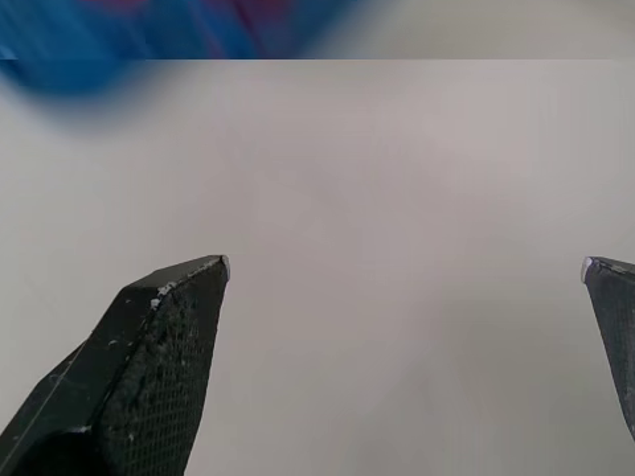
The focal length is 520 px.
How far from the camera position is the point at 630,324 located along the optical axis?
0.08m

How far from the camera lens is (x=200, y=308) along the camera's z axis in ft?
0.28

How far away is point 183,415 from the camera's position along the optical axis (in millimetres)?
79

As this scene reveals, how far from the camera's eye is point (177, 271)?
0.09m

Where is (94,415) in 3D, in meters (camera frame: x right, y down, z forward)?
(-0.024, 0.019, 0.058)

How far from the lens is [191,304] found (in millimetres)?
81

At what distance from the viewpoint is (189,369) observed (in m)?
0.08

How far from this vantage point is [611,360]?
3.46 inches

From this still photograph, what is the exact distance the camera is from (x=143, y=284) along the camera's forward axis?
0.252 ft

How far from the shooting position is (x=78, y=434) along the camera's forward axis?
0.06 metres

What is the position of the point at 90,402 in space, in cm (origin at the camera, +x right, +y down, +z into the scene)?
(-2.5, 1.8, 5.9)
